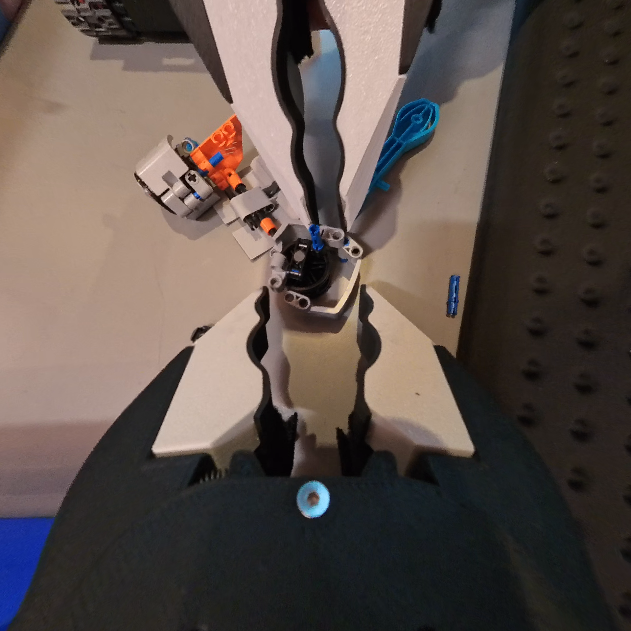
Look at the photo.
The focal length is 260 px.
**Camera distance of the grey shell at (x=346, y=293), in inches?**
Roughly 5.5 in

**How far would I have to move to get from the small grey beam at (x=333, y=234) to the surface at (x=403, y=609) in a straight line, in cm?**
Roughly 13.1 cm

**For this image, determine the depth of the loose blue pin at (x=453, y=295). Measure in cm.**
Roughly 15.4 cm

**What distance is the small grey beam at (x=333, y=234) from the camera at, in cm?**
Roughly 13.8 cm

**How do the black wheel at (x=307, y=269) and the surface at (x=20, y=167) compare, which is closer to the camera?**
The black wheel at (x=307, y=269)

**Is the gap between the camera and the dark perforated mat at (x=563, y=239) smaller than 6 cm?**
No

